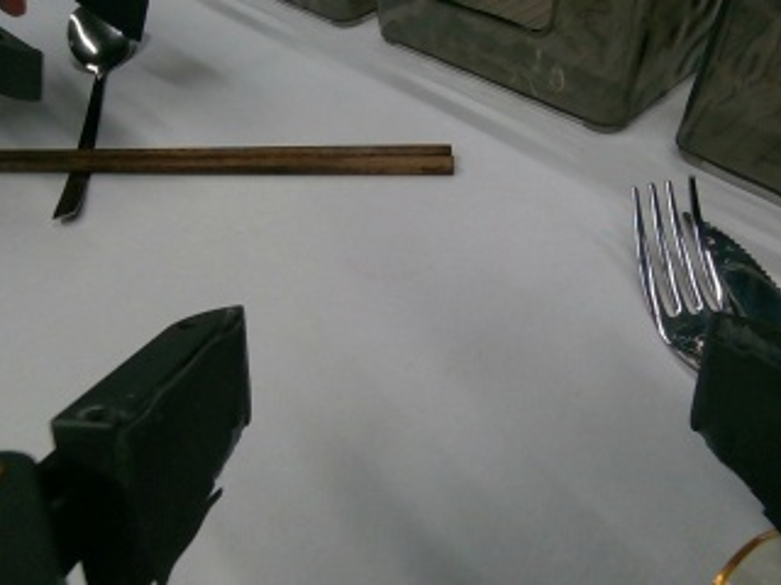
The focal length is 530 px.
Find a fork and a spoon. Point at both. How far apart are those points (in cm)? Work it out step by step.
Fork: pixel (689, 296), depth ≈ 15.8 cm
Spoon: pixel (98, 45), depth ≈ 29.5 cm
Offset in the image plane ≈ 29.5 cm
Depth offset = 29.5 - 15.8 = 13.7 cm
Distance = √(offset in the image plane² + depth offset²) = √(29.5² + 13.7²) = 32.5 cm
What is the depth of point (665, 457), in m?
0.130
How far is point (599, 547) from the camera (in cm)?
11.9
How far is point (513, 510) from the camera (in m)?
0.126
